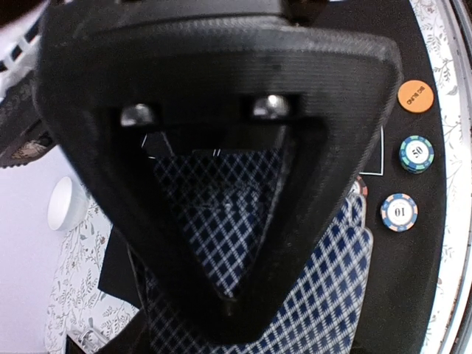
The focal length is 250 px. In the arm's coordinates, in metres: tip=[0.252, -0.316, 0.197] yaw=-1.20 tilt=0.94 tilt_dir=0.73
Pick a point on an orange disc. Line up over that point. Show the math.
Orange disc: pixel (415, 94)
Spot straight below the gripper: (309, 283)
Offset right in the image ≈ 0.171 m
Offset up in the image ≈ 0.204 m
Image right, in the arm's axes = (cos(yaw), sin(yaw)) = (cos(-1.20), sin(-1.20)) = (0.362, -0.932)
Image up, in the arm's axes = (-sin(yaw), cos(yaw)) = (0.932, 0.362)
Move = offset right × image right + offset up × image up = 0.171 × (0.362, -0.932) + 0.204 × (0.932, 0.362) = (0.252, -0.086) m
Goal = tip + move = (0.252, -0.316) + (0.252, -0.086) = (0.504, -0.402) m
Distance to move = √(0.252² + (-0.086)²) = 0.266 m
Already lined up (within 0.02 m)? 0.266 ≥ 0.02, so no
